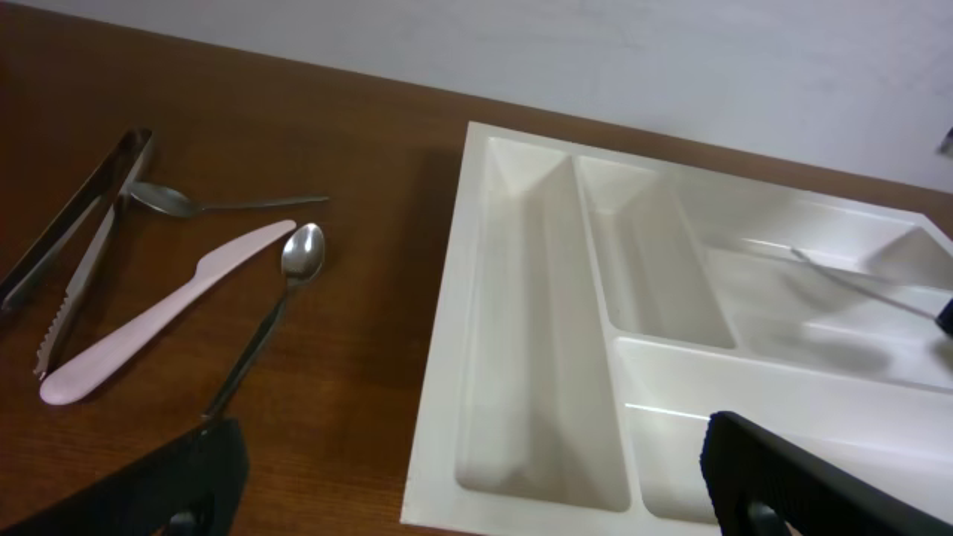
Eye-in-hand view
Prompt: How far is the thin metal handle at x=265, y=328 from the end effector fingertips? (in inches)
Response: 8.7 inches.

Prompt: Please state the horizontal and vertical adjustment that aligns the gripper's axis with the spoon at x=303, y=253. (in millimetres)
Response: Left: 111 millimetres, then down: 54 millimetres.

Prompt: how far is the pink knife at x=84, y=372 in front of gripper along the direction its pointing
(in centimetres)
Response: 11.4 centimetres.

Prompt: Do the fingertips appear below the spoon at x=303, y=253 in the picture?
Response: Yes.

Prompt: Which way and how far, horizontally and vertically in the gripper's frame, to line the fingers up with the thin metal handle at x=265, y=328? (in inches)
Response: Left: 4.8 inches, then down: 3.2 inches.

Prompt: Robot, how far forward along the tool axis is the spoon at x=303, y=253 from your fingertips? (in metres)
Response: 0.209 metres.

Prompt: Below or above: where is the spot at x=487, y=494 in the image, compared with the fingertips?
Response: Below.

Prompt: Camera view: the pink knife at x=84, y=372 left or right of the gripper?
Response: Left.

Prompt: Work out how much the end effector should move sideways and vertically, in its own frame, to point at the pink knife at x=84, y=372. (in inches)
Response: Left: 7.5 inches, then down: 2.9 inches.

